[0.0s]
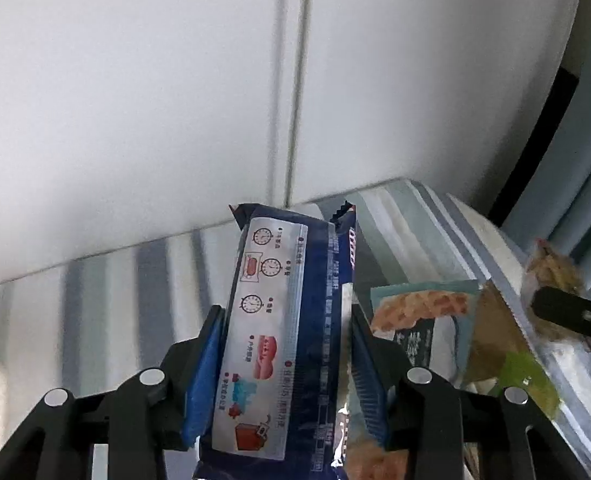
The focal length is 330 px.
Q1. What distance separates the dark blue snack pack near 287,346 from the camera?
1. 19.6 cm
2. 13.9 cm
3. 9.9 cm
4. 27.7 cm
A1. 3

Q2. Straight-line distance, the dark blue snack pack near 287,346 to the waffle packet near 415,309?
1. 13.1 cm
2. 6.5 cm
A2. 1

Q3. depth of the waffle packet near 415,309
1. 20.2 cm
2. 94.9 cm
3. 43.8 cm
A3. 1

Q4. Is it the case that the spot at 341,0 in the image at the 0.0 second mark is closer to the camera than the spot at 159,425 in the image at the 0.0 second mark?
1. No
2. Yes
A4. 1

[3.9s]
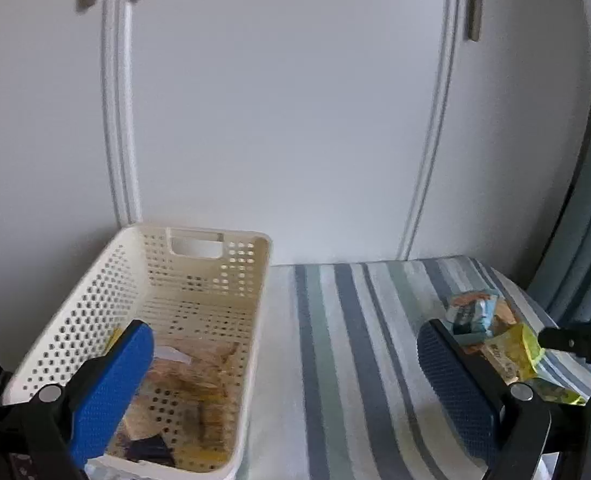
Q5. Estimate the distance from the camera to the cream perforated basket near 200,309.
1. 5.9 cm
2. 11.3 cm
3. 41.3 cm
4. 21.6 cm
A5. 3

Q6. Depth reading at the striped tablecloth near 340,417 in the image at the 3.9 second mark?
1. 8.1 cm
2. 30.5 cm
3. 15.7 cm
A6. 2

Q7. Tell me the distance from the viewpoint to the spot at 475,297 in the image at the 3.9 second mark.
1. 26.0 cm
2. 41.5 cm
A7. 2

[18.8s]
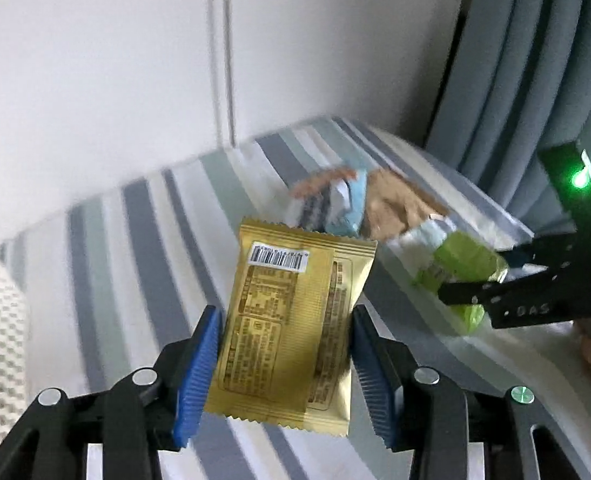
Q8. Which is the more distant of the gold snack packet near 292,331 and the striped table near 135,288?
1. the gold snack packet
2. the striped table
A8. 2

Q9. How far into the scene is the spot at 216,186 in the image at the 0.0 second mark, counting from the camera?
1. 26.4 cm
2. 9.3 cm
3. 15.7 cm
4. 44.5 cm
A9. 1

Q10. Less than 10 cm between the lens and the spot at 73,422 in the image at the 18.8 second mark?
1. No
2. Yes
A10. 2

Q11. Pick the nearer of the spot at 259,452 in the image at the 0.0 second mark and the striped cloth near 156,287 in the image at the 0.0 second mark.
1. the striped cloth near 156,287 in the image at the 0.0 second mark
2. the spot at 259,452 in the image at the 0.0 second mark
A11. 2

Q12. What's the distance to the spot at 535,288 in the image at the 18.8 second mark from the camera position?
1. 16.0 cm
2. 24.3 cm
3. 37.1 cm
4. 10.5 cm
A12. 1

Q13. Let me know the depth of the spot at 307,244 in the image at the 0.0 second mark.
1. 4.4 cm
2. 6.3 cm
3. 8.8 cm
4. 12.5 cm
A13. 4

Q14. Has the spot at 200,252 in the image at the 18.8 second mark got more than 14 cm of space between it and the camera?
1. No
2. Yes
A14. 2

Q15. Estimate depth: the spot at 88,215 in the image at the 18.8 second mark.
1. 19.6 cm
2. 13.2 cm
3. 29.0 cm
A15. 3

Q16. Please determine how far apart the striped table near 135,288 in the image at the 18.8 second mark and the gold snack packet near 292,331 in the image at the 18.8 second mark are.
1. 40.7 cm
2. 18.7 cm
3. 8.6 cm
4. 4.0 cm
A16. 2

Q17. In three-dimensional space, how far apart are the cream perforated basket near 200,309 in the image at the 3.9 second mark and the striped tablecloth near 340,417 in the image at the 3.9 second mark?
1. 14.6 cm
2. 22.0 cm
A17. 2

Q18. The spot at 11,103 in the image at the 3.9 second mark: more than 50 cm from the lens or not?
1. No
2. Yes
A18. 1

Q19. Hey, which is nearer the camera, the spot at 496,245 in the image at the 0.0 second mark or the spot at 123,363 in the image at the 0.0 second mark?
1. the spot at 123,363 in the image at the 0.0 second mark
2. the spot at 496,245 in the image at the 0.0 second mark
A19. 1

